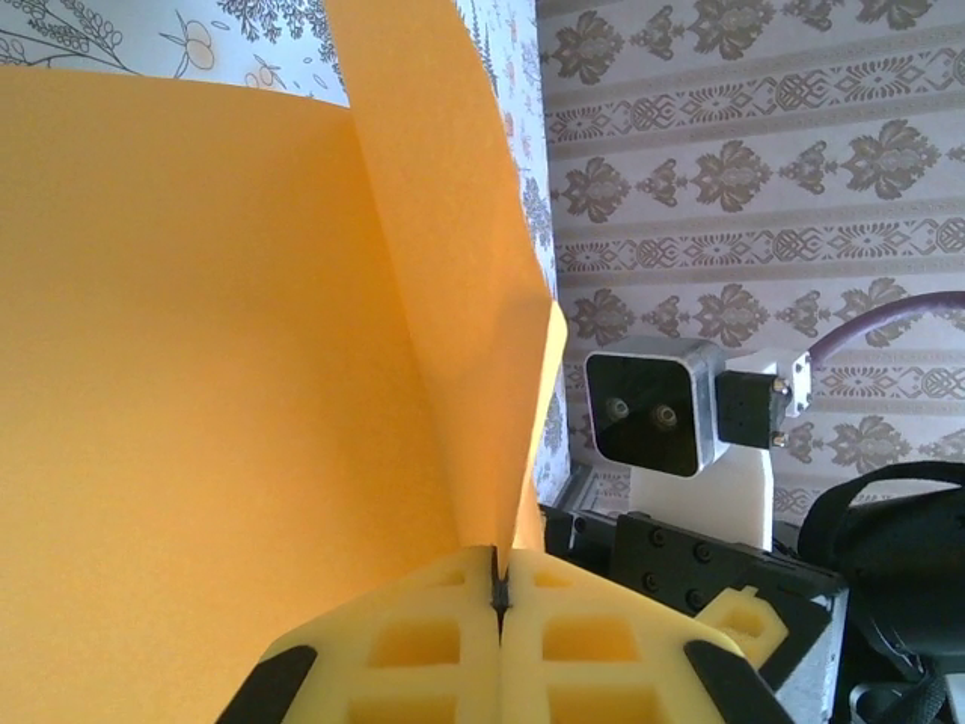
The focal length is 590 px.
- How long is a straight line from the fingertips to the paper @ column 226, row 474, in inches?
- 4.1 in
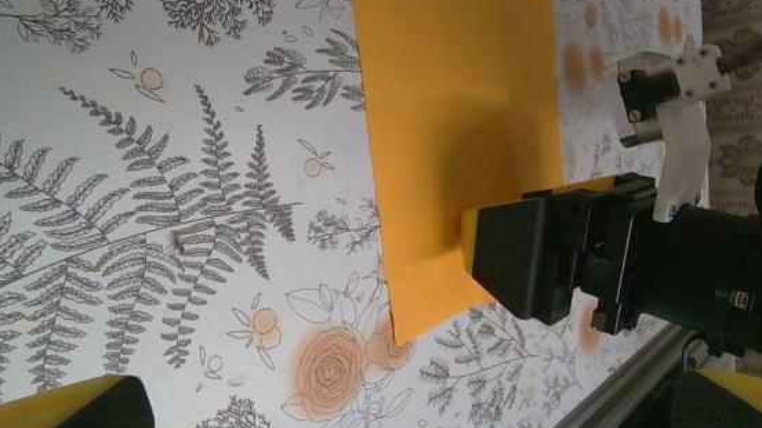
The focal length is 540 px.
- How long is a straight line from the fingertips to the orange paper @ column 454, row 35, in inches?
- 9.7 in
